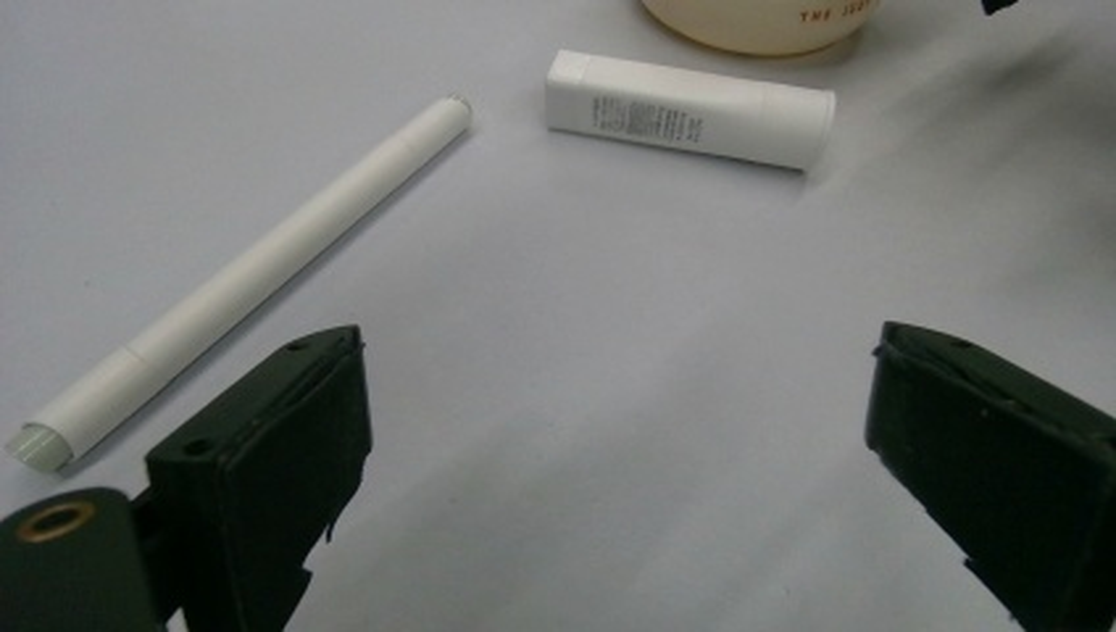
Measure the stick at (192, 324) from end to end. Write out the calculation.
Physical size ≈ 14.5 cm
Endpoints: (25, 463), (463, 100)
Size in pixels = √((463 - 25)² + (463 - 100)²) = 569 px
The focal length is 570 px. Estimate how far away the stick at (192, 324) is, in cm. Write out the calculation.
Depth = focal length · physical size / size in pixels = 570 · 14.5 / 569 = 14.5 cm
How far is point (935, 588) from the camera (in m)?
0.119
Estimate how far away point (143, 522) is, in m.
0.060
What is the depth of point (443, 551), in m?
0.121
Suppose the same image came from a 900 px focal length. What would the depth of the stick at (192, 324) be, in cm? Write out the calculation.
Depth = focal length · physical size / size in pixels = 900 · 14.5 / 569 = 22.9 cm
